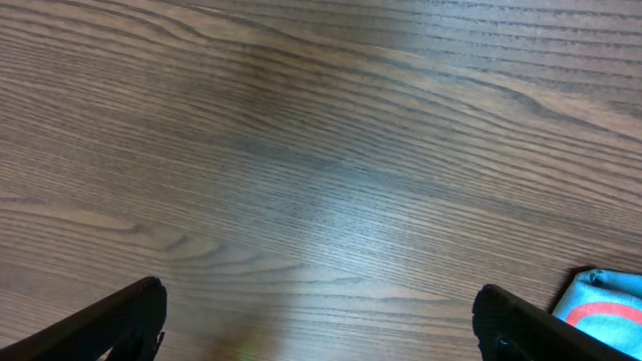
[request] Work out whether pixel (248, 173) or pixel (480, 46) is the more distant one.
1) pixel (248, 173)
2) pixel (480, 46)
[reply] 1)
[request] Depth estimate for pixel (81, 258), please.
1) 0.15 meters
2) 0.04 meters
3) 0.08 meters
4) 0.28 meters
[reply] 4)
[request] Straight-line distance, pixel (81, 258) to pixel (51, 14)?
1) 0.30 meters
2) 0.13 meters
3) 0.46 meters
4) 0.20 meters
[reply] 4)
[request] Tell me: pixel (169, 229) or pixel (67, 344), which is nearer the camera?
1) pixel (169, 229)
2) pixel (67, 344)
[reply] 2)
[request] In terms of depth, which comes first from the camera: pixel (321, 313) or pixel (51, 14)?
1) pixel (51, 14)
2) pixel (321, 313)
[reply] 1)
[request] How distant is pixel (169, 229) from pixel (248, 173)?
1) 0.02 meters
2) 0.04 meters
3) 0.09 meters
[reply] 3)
[request] Between pixel (321, 313) and pixel (480, 46), what's the distance?
1) 0.11 meters
2) 0.23 meters
[reply] 2)
